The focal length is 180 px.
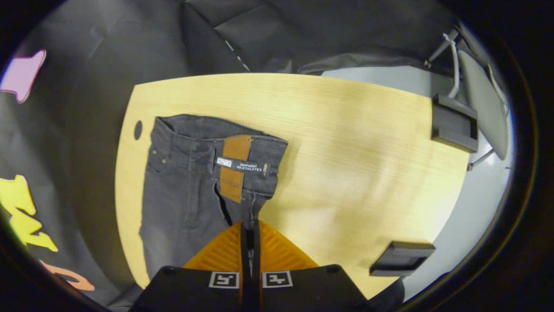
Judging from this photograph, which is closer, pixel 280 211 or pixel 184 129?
pixel 280 211

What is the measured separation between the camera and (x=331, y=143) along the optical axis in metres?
0.206

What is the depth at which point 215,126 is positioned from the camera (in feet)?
0.815

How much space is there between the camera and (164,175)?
0.952 feet

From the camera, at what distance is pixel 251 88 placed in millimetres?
247

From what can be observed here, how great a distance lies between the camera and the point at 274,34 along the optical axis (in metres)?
0.642

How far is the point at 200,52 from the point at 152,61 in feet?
0.741

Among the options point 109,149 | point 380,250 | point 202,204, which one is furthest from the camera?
point 109,149

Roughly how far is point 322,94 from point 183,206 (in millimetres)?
302

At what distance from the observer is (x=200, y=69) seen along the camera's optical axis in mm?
591

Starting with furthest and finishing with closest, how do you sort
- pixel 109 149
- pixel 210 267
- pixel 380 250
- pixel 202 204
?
1. pixel 109 149
2. pixel 202 204
3. pixel 380 250
4. pixel 210 267

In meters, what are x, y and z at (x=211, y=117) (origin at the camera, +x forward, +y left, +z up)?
(0.252, 0.101, 0.069)

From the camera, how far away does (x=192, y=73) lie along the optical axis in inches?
21.80

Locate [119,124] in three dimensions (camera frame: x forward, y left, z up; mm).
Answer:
(385, 500, 115)

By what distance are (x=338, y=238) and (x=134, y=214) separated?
1.737 feet

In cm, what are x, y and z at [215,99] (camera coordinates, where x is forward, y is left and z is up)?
(27.1, 10.3, 10.9)

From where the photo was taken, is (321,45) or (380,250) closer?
(380,250)

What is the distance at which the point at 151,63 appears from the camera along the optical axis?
39.3 centimetres

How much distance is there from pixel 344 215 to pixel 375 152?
9.2 cm

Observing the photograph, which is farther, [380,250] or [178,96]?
[178,96]

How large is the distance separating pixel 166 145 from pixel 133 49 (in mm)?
422

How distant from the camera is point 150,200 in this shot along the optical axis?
0.308m

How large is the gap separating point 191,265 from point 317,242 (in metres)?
0.175
